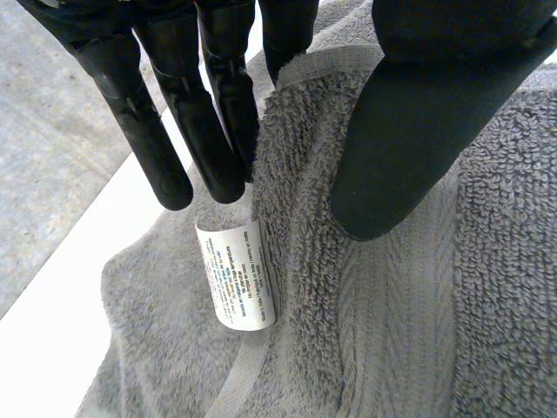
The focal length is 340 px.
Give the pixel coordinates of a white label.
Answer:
(237, 274)

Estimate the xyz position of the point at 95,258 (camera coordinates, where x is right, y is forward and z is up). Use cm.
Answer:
(-25.8, 47.6, -6.5)

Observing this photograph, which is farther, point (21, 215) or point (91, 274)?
point (21, 215)

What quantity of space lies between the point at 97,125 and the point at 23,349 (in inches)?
15.00

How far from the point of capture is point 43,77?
0.557 meters

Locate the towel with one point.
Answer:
(392, 305)

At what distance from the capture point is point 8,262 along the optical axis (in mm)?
531

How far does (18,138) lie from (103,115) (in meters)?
0.139

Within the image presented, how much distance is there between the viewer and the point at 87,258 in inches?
19.28

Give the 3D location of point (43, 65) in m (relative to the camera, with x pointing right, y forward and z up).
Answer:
(-0.387, 0.557, 0.241)

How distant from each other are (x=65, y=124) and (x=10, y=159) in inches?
3.95

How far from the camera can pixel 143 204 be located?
19.55 inches

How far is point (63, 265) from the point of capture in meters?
0.518

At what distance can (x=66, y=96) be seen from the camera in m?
0.581

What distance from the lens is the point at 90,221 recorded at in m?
0.565

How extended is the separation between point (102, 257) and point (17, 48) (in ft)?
1.203

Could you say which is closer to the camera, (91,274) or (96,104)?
(91,274)

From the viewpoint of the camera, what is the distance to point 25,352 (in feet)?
1.383
